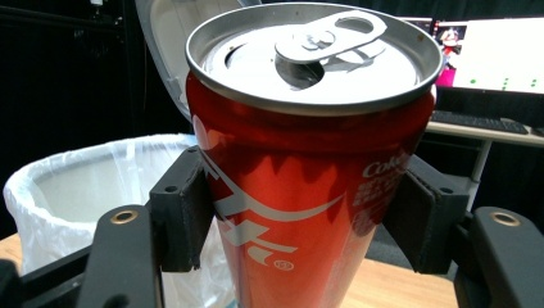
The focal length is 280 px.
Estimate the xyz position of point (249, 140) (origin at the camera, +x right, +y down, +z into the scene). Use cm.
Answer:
(-0.4, -0.3, 5.7)

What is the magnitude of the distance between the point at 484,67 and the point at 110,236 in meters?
1.885

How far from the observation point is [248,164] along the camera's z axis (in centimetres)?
6.2

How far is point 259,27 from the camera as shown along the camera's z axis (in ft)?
0.282

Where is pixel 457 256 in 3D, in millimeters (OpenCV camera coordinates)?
(49, 26, 72)

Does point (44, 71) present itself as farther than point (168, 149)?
Yes

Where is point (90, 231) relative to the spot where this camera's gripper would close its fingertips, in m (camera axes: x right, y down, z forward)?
(-0.124, 0.041, 0.063)

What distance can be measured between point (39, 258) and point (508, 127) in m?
1.666

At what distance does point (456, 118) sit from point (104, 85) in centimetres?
173.3

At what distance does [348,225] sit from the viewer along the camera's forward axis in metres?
0.072

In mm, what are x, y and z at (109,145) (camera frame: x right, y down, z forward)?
(-192, -11, 331)

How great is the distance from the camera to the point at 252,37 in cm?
8.1

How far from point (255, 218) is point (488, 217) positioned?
0.183 ft

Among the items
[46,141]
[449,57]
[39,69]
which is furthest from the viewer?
[449,57]

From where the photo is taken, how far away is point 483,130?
1.254 m

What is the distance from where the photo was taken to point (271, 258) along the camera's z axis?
0.080 m

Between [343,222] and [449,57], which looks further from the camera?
[449,57]

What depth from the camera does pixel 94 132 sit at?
1.319 metres

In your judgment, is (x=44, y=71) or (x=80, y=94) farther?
(x=80, y=94)

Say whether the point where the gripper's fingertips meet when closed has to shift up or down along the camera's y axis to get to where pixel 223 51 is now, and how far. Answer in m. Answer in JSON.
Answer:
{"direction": "up", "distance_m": 0.036}

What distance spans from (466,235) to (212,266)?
21.3 cm

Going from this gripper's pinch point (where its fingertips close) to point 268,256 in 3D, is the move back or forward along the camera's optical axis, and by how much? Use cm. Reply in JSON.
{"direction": "back", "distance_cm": 3.3}

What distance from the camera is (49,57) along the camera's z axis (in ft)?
3.553

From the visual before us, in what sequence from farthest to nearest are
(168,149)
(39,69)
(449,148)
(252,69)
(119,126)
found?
(449,148), (119,126), (39,69), (168,149), (252,69)

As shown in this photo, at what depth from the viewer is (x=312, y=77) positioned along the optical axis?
0.067 meters

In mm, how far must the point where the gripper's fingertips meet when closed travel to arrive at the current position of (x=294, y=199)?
48
